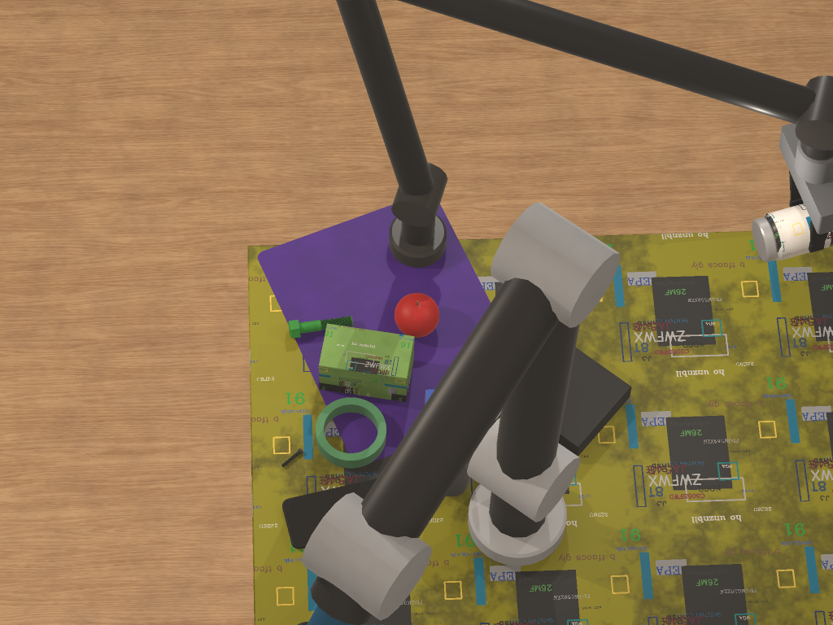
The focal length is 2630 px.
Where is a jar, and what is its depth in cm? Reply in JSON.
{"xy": [784, 233], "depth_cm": 347.7}
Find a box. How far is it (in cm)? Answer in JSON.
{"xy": [366, 362], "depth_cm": 365.1}
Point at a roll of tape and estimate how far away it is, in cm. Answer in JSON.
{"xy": [351, 407], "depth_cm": 367.9}
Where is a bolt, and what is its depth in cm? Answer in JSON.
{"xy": [316, 325], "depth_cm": 373.7}
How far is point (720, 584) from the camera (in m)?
3.577
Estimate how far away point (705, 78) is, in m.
3.256
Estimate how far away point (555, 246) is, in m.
2.977
